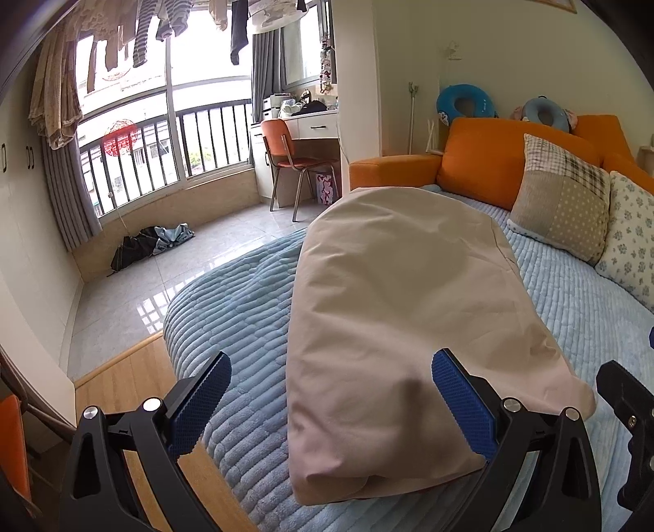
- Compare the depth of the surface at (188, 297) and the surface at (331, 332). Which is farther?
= surface at (188, 297)
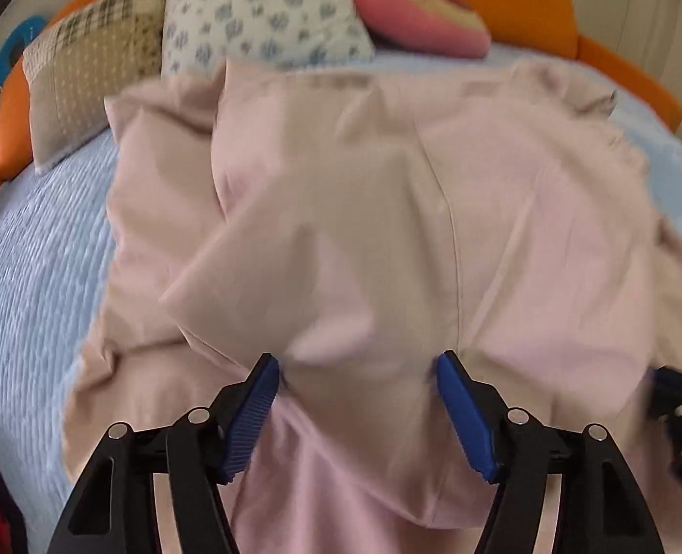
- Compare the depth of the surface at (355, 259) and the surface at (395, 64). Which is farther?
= surface at (395, 64)
